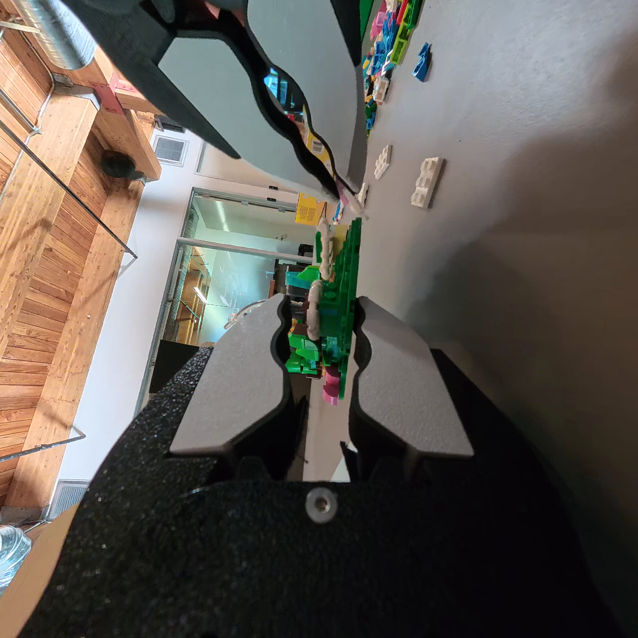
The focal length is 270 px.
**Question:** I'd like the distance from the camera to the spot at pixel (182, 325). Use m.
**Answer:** 3.992 m.

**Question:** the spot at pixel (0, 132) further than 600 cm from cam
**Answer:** no

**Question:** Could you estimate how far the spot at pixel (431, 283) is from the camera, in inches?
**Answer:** I'd say 5.3 in.

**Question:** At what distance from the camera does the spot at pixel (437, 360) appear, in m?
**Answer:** The spot at pixel (437, 360) sits about 0.088 m away.

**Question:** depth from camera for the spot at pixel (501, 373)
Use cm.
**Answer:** The depth is 8.7 cm.

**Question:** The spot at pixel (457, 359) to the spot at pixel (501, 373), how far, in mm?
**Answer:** 22 mm

